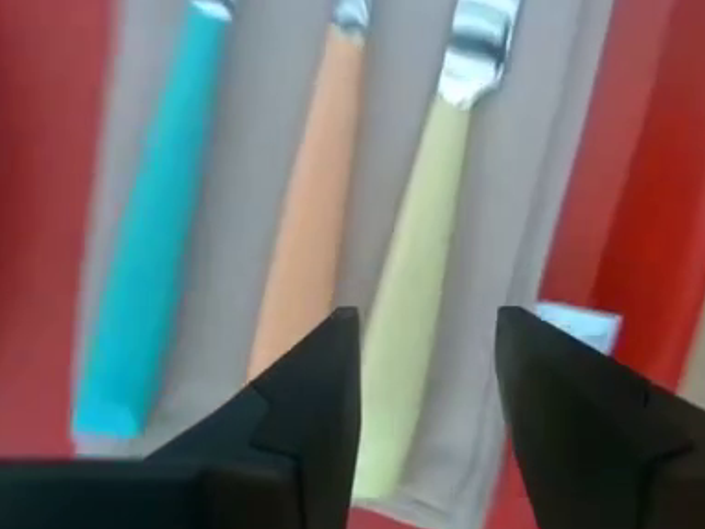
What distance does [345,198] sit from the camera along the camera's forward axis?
0.507 ft

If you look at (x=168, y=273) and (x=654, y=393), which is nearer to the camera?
(x=654, y=393)

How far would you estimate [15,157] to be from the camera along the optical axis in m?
0.153

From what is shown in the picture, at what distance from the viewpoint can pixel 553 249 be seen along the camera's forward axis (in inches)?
6.46

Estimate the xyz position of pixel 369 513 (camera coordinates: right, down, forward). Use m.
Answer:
(0.005, 0.075, 0.184)

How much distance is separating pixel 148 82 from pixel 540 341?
0.113 metres

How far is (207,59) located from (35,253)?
0.228ft

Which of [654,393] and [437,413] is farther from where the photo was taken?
[437,413]

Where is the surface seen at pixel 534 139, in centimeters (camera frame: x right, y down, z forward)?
(4.7, -3.3, 15.4)

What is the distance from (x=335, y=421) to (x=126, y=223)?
0.092 metres

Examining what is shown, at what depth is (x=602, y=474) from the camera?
6.9 centimetres

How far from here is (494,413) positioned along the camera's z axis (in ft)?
0.552

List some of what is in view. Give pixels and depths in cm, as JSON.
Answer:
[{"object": "pale beige napkin", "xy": [586, 74], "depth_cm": 15.1}]

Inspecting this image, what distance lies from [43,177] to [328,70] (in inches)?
3.11

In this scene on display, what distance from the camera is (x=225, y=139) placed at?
0.495 feet

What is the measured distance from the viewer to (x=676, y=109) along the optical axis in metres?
0.152

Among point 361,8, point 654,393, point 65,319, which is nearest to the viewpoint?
point 654,393

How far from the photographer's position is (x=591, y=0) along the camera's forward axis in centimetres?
14.6
